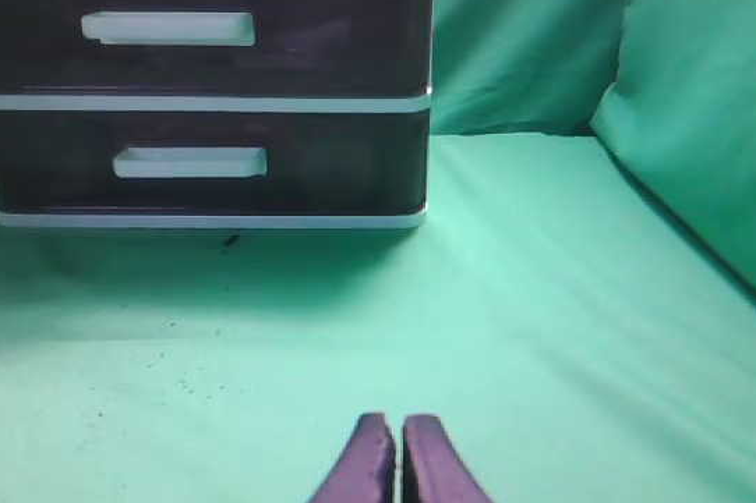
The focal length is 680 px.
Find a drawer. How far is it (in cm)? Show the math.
Position in the image: (59, 163)
Endpoints: (200, 113), (200, 215)
Size in the image = 215 − 113 = 102 px
True size ≈ 7.7 cm
Depth = focal length × true size ÷ size in the image = 680 × 7.7 ÷ 102 = 51.3 cm
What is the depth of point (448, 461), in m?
0.096
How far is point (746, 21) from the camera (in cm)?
46.2
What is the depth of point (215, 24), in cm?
42.8
